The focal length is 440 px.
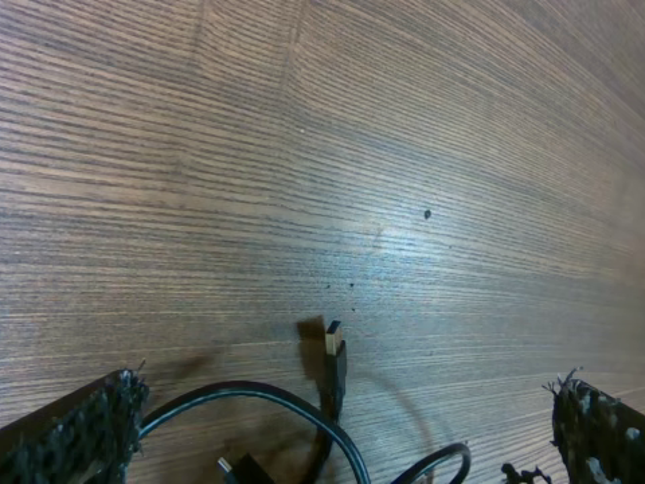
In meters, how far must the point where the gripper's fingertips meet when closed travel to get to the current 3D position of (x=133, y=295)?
0.10

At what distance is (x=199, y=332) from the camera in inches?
7.13

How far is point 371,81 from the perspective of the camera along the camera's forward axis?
0.20 m

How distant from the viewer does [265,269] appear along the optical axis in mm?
192

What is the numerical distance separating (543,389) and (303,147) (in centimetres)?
30.2

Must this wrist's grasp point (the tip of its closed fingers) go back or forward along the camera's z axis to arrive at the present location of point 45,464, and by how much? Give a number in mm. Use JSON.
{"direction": "back", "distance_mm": 24}

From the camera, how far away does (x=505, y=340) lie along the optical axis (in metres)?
0.31

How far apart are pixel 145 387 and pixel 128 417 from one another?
0.09 m

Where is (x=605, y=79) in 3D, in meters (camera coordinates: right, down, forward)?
(0.218, -0.125, 0.318)

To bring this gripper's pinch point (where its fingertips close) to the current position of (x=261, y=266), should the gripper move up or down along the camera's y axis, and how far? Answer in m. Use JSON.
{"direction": "up", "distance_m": 0.023}

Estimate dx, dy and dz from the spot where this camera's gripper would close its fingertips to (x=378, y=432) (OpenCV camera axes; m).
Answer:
(0.026, 0.076, 0.155)

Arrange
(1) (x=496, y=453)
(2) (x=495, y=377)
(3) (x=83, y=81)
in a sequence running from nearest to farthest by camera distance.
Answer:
1. (3) (x=83, y=81)
2. (2) (x=495, y=377)
3. (1) (x=496, y=453)

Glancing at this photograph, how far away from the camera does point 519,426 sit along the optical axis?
1.117 feet

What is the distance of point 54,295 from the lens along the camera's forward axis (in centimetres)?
15.1

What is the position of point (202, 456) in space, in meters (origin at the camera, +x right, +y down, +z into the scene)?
(-0.052, 0.093, 0.192)

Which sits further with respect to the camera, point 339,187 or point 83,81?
point 339,187

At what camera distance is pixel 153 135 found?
15.9cm

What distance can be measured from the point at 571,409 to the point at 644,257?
1.412 feet

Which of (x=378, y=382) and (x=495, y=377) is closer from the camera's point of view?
(x=378, y=382)

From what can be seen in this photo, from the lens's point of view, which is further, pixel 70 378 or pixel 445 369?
pixel 445 369

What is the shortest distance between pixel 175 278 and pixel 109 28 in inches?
3.47

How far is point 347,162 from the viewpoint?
0.671 ft

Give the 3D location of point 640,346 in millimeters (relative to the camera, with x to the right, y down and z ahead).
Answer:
(355, 116, 458)

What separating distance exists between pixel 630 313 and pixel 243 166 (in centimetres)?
44.4

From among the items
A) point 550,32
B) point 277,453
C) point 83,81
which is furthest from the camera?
point 550,32

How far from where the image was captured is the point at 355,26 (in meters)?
0.19

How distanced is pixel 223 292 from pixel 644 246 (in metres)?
0.43
